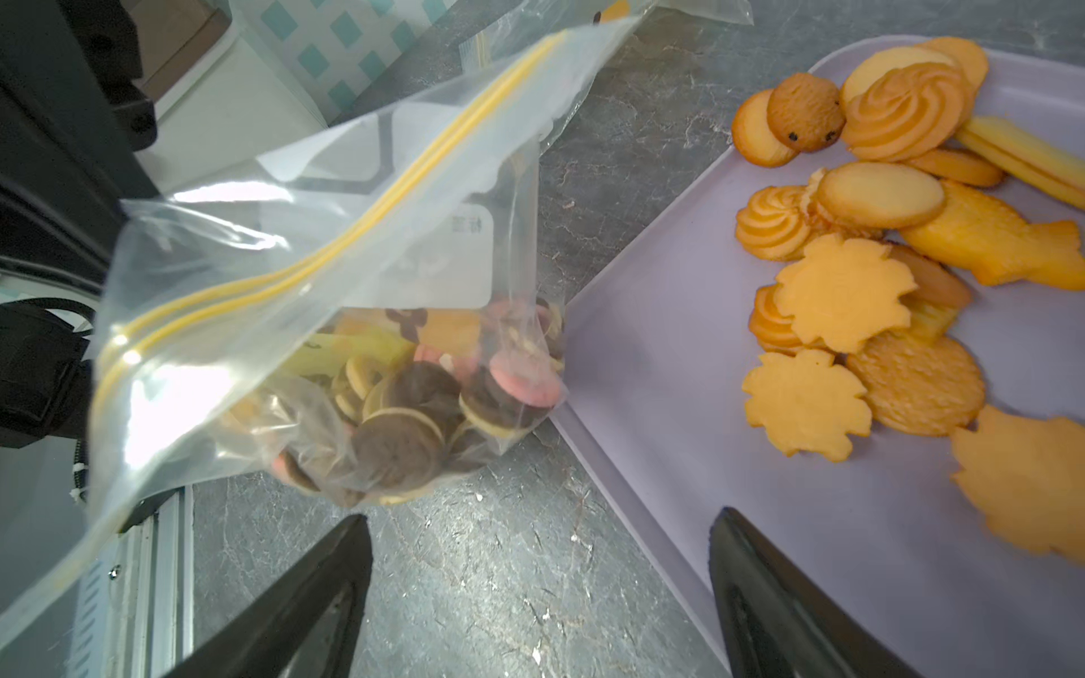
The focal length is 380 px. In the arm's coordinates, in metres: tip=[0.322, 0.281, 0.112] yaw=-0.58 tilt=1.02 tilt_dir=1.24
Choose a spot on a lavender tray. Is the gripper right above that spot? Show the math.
Lavender tray: at (645, 411)
Going straight down, the gripper lands at: (615, 551)
Gap right in the picture ≈ 0.022 m
Gap up in the picture ≈ 0.059 m
Picture right, in the arm's axes = (cos(yaw), sin(yaw)) = (cos(-0.58), sin(-0.58)) = (0.836, -0.548)
Picture up, in the arm's axes = (-sin(yaw), cos(yaw)) = (0.548, 0.836)
Move = gap right × picture right + gap up × picture up = 0.022 × (0.836, -0.548) + 0.059 × (0.548, 0.836) = (0.051, 0.037) m
Goal = tip + move = (0.322, 0.281) + (0.051, 0.037) = (0.373, 0.318) m
Length of the move = √(0.051² + 0.037²) = 0.063 m
Lined up (within 0.02 m)? 0.063 ≥ 0.02, so no
